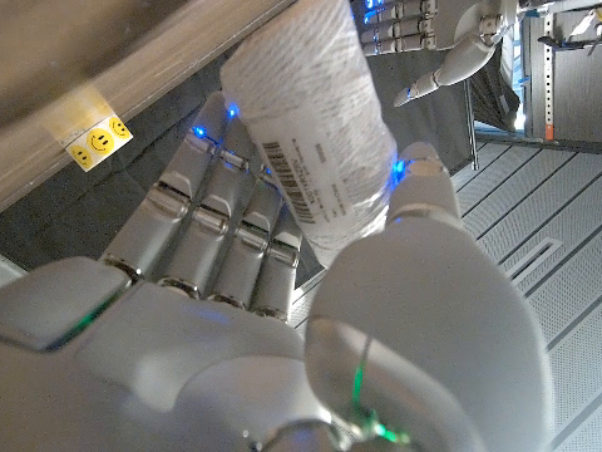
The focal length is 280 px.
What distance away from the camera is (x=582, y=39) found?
1700 mm

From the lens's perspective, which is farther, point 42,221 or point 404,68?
point 404,68

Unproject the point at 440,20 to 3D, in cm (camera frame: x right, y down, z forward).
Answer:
(18.9, -26.1, 41.0)

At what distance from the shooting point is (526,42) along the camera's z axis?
76.02 inches

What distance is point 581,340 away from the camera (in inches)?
51.22

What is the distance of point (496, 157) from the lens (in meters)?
2.346

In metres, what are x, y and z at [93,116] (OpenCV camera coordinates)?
(-0.174, -0.085, 0.218)

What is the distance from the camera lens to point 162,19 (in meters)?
0.109

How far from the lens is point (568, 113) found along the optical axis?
77.78 inches

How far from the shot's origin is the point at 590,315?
1.354m

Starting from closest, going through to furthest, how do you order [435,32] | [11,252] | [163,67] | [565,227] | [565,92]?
[163,67]
[435,32]
[11,252]
[565,227]
[565,92]

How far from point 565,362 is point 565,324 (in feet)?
0.565

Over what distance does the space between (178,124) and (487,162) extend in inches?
94.82

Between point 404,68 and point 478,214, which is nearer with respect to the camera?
point 404,68

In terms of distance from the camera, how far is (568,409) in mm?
1165

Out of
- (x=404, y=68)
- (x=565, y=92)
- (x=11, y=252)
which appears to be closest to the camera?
(x=11, y=252)

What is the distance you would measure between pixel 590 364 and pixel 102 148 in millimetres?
1776

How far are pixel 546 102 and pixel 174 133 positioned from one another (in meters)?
2.411

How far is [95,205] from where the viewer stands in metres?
0.736

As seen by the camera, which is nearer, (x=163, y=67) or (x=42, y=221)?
(x=163, y=67)

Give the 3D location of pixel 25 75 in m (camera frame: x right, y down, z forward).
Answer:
(-0.078, -0.039, 0.072)

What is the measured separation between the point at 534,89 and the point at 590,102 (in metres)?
0.301

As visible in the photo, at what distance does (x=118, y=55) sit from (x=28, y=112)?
1.62 inches
